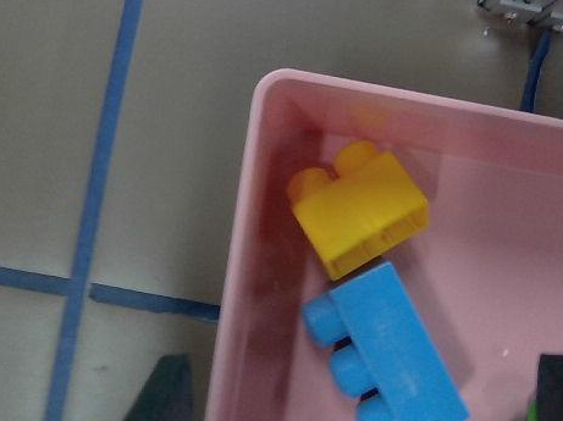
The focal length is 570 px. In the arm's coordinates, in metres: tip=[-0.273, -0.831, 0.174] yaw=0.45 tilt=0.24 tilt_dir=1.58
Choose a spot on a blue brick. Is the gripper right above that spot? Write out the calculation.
Blue brick: at (390, 358)
Going straight down, the gripper lands at: (320, 293)
Offset right in the image ≈ 0.036 m
Offset up in the image ≈ -0.033 m
Image right, in the arm's axes = (cos(yaw), sin(yaw)) = (cos(0.45), sin(0.45)) = (0.900, 0.435)
Image up, in the arm's axes = (-sin(yaw), cos(yaw)) = (-0.435, 0.900)
Move = offset right · image right + offset up · image up = 0.036 · (0.900, 0.435) + (-0.033) · (-0.435, 0.900) = (0.047, -0.014) m
Goal = tip + move = (-0.273, -0.831) + (0.047, -0.014) = (-0.226, -0.845) m
Length of the move = √(0.047² + (-0.014)²) = 0.049 m
Lined up (within 0.02 m)? 0.049 ≥ 0.02, so no
